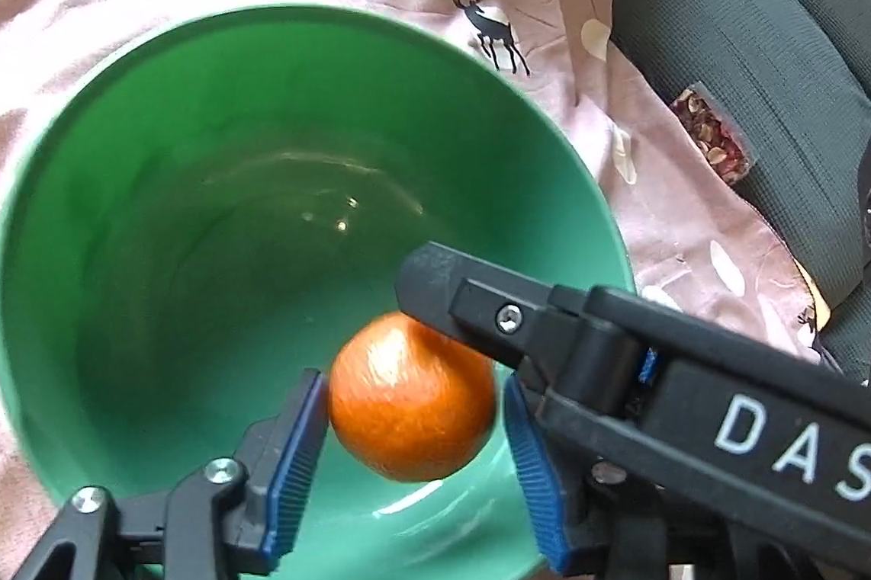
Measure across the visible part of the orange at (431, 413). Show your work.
Physical size ≈ 4.2 cm
Endpoints: (332, 363), (486, 442)
Size in pixels = √((486 − 332)² + (442 − 363)²) = 173 px
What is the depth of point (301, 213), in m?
0.210
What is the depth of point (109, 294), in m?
0.144
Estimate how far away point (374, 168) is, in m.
0.217
